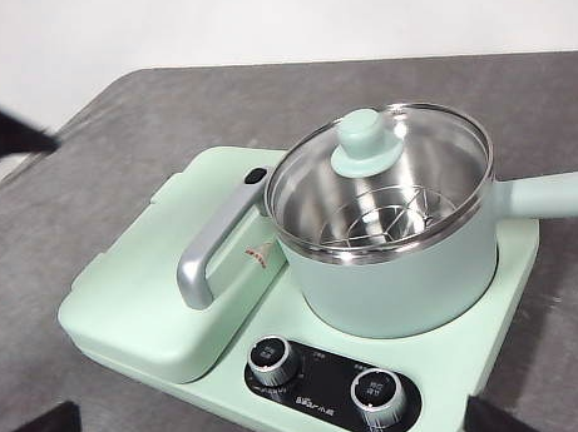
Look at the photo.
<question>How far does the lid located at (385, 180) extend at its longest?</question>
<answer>0.152 m</answer>
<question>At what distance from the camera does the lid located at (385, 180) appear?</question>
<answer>0.387 m</answer>
